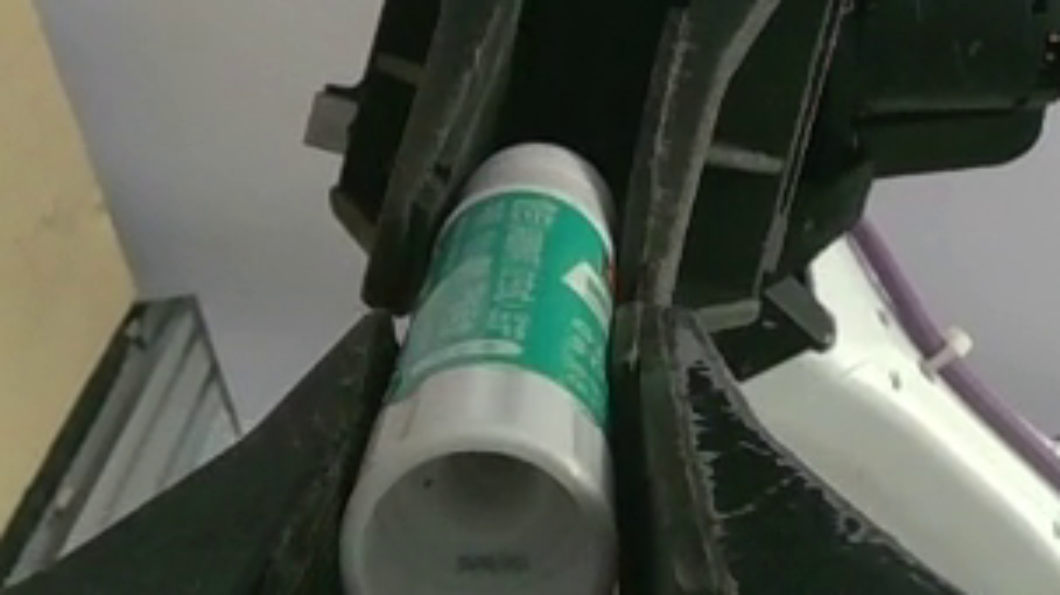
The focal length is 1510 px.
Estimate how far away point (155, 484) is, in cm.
78.6
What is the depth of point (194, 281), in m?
0.857
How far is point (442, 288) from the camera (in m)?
0.132
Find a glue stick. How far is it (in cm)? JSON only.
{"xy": [481, 526], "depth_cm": 10.4}
